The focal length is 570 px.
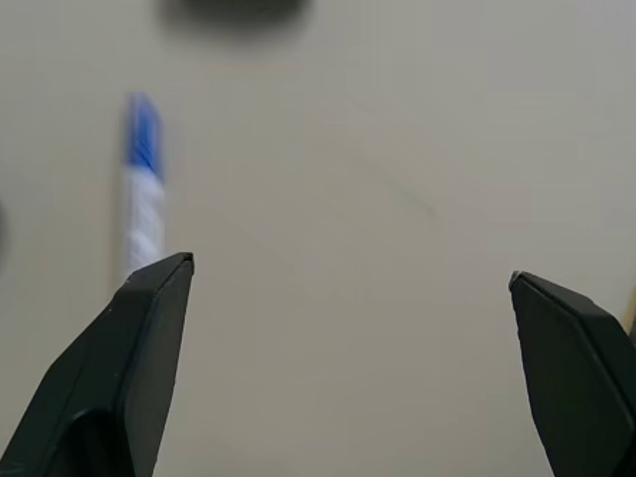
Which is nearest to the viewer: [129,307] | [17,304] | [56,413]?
[56,413]

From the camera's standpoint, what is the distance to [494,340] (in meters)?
0.250

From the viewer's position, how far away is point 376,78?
260 millimetres

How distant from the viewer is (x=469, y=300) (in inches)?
9.90

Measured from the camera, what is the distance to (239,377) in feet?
0.776

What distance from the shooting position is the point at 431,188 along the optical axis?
256 millimetres

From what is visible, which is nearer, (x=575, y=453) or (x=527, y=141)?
(x=575, y=453)

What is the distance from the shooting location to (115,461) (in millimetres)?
80

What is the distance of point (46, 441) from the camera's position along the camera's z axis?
6.8 centimetres

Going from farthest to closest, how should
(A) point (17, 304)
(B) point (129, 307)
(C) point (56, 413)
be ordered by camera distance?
(A) point (17, 304) > (B) point (129, 307) > (C) point (56, 413)

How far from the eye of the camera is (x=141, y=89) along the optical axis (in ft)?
0.818

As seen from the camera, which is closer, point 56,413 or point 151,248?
point 56,413

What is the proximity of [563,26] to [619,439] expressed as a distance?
0.806ft

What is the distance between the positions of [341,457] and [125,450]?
0.175 m

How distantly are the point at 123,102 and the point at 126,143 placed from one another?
19mm

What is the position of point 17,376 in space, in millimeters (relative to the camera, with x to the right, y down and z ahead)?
(-125, 57, 228)

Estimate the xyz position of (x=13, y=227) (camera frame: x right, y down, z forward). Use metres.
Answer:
(-0.131, -0.005, 0.236)

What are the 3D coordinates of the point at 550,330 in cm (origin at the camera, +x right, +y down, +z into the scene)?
(4.2, 1.7, 10.4)

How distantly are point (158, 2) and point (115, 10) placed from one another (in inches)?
0.78

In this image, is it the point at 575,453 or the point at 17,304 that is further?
the point at 17,304

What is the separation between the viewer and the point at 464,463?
0.794ft

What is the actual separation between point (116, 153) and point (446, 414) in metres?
0.182

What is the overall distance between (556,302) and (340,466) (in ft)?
0.528
